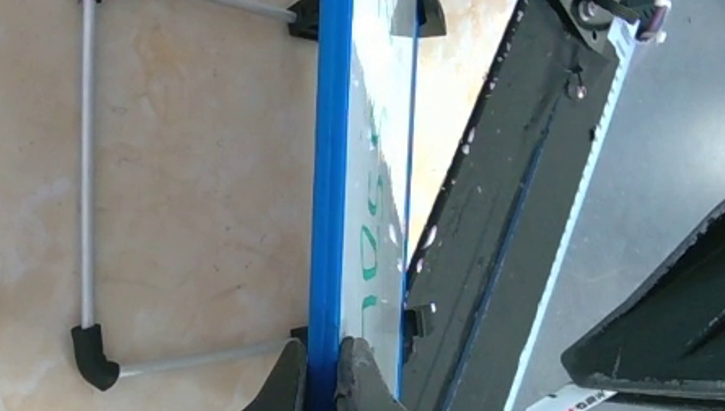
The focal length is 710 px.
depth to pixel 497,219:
44 centimetres
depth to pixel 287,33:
32 centimetres
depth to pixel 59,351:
24 centimetres
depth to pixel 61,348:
24 centimetres
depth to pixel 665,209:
60 centimetres
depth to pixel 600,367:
22 centimetres
